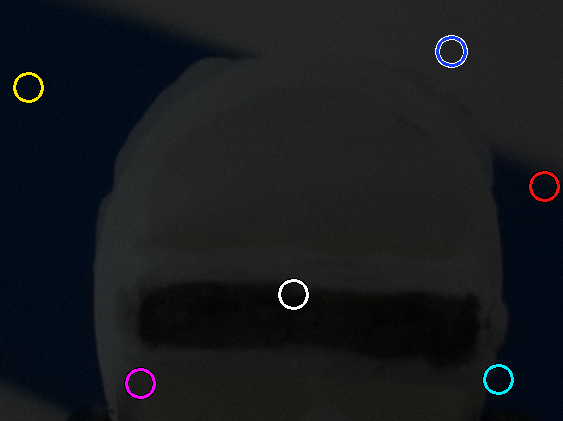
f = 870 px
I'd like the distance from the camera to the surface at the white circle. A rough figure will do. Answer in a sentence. The surface at the white circle sits 10 cm from the camera.
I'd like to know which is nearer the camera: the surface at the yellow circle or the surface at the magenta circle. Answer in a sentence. Of the surface at the yellow circle and the surface at the magenta circle, the camera is closer to the surface at the magenta circle.
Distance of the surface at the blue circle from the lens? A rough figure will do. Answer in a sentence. Relative to the camera, the surface at the blue circle sits at a depth of 19 cm.
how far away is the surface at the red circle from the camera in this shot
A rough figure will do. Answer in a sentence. The photo places the surface at the red circle at a depth of 20 cm.
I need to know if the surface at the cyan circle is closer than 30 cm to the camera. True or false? true
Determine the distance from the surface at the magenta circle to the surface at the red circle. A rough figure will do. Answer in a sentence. Taking depth into account, the surface at the magenta circle and the surface at the red circle are 12 cm apart.
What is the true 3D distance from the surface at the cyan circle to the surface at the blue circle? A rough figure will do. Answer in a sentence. The Euclidean distance from the surface at the cyan circle to the surface at the blue circle measures 8 cm.
